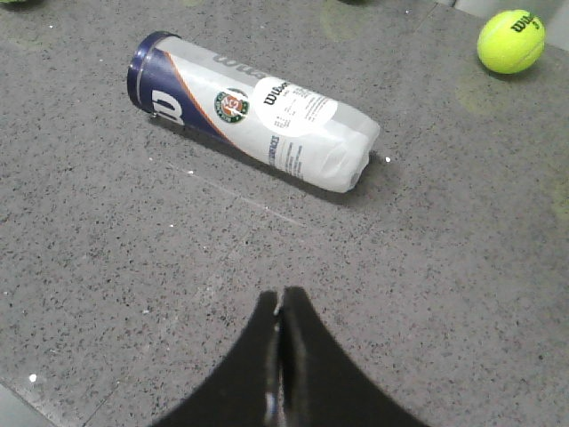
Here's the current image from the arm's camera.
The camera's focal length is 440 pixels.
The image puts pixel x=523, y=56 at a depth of 47.6 centimetres.
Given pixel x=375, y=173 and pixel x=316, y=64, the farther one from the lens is pixel x=316, y=64.
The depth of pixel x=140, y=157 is 40.0 centimetres.
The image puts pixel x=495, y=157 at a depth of 43.6 centimetres.
